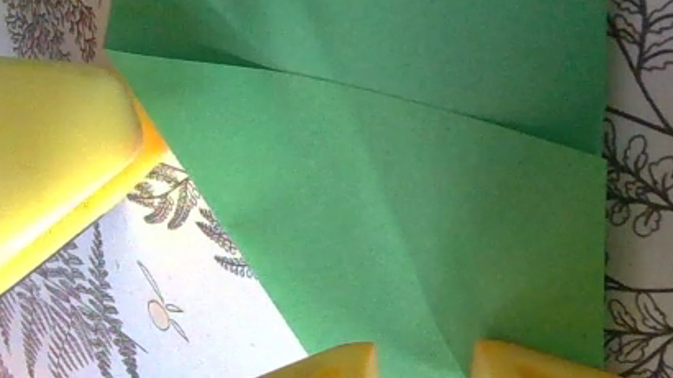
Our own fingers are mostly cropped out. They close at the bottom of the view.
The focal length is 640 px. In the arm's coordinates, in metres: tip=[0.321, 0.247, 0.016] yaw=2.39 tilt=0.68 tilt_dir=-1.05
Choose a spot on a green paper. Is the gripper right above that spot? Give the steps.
Green paper: at (422, 230)
Going straight down, the gripper lands at: (443, 361)
Offset right in the picture ≈ -0.003 m
Offset up in the picture ≈ 0.021 m
Picture right, in the arm's axes = (cos(yaw), sin(yaw)) = (cos(2.39), sin(2.39)) = (-0.731, 0.683)
Picture up, in the arm's axes = (-sin(yaw), cos(yaw)) = (-0.683, -0.731)
Move = offset right × picture right + offset up × picture up = -0.003 × (-0.731, 0.683) + 0.021 × (-0.683, -0.731) = (-0.012, -0.017) m
Target = tip + move = (0.321, 0.247) + (-0.012, -0.017) = (0.309, 0.230) m
Distance to move = √((-0.012)² + (-0.017)²) = 0.021 m
Lined up (within 0.02 m)? 0.021 ≥ 0.02, so no
